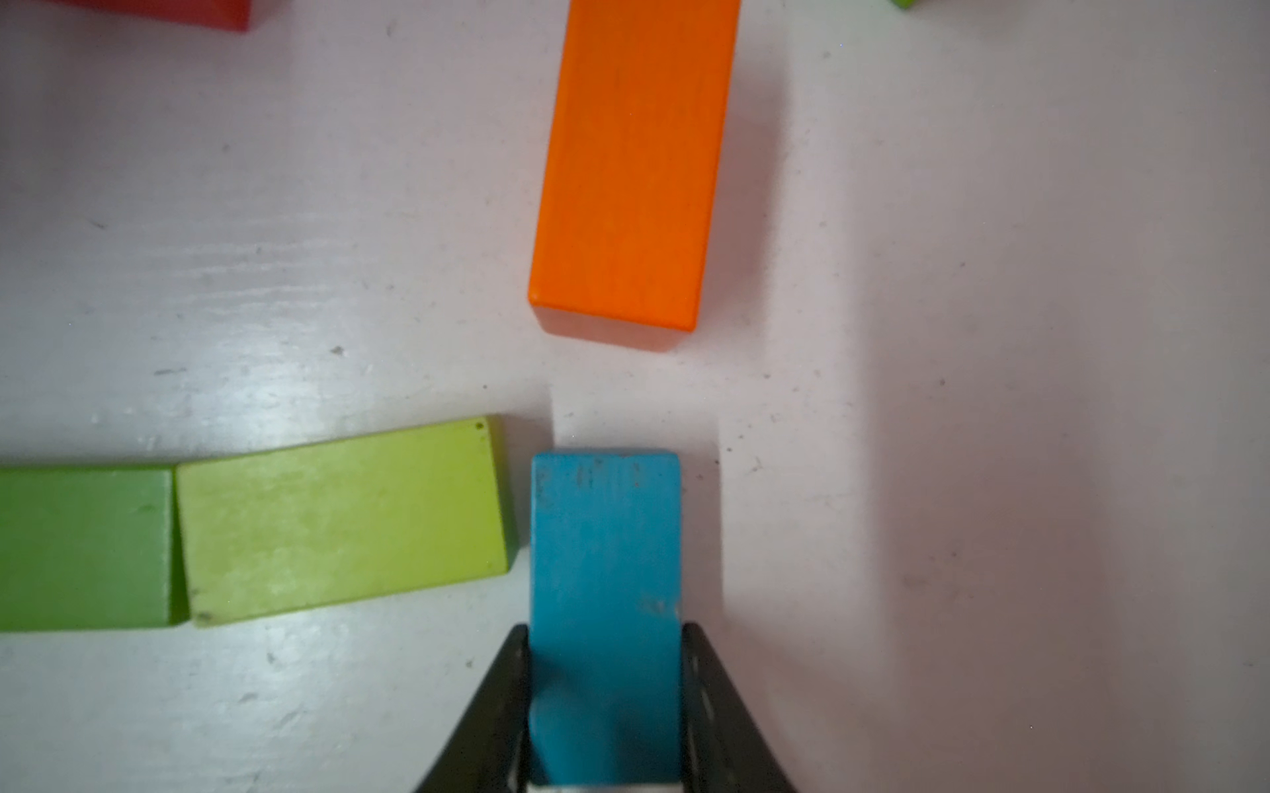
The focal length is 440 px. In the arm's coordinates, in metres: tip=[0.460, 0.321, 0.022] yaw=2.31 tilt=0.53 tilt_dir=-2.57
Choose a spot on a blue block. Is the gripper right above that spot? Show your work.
Blue block: pixel (604, 536)
Where the gripper would land: (616, 648)
Error right in the image ≈ -0.004 m
Error up in the image ≈ 0.025 m
Image right, in the arm's axes = (cos(yaw), sin(yaw)) = (cos(2.31), sin(2.31)) = (-0.674, 0.739)
Image up, in the arm's axes = (-sin(yaw), cos(yaw)) = (-0.739, -0.674)
Move = error right * image right + error up * image up = -0.004 * (-0.674, 0.739) + 0.025 * (-0.739, -0.674) = (-0.016, -0.020) m
Goal = tip + move = (0.460, 0.321) + (-0.016, -0.020) = (0.444, 0.301) m
Distance to move = sqrt((-0.016)^2 + (-0.020)^2) = 0.026 m
Lined up (within 0.02 m)? 0.026 >= 0.02, so no
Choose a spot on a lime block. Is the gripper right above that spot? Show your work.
Lime block: pixel (344, 522)
Where the gripper would land: (616, 648)
Error right in the image ≈ -0.054 m
Error up in the image ≈ 0.027 m
Image right, in the arm's axes = (cos(yaw), sin(yaw)) = (cos(2.31), sin(2.31)) = (-0.674, 0.739)
Image up, in the arm's axes = (-sin(yaw), cos(yaw)) = (-0.739, -0.674)
Move = error right * image right + error up * image up = -0.054 * (-0.674, 0.739) + 0.027 * (-0.739, -0.674) = (0.016, -0.058) m
Goal = tip + move = (0.460, 0.321) + (0.016, -0.058) = (0.476, 0.263) m
Distance to move = sqrt(0.016^2 + (-0.058)^2) = 0.060 m
Lined up (within 0.02 m)? 0.060 >= 0.02, so no
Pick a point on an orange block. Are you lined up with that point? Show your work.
Orange block: pixel (628, 157)
Where the gripper would land: (616, 648)
Error right in the image ≈ -0.001 m
Error up in the image ≈ 0.088 m
Image right, in the arm's axes = (cos(yaw), sin(yaw)) = (cos(2.31), sin(2.31)) = (-0.674, 0.739)
Image up, in the arm's axes = (-sin(yaw), cos(yaw)) = (-0.739, -0.674)
Move = error right * image right + error up * image up = -0.001 * (-0.674, 0.739) + 0.088 * (-0.739, -0.674) = (-0.064, -0.060) m
Goal = tip + move = (0.460, 0.321) + (-0.064, -0.060) = (0.396, 0.261) m
Distance to move = sqrt((-0.064)^2 + (-0.060)^2) = 0.088 m
Lined up (within 0.02 m)? 0.088 >= 0.02, so no
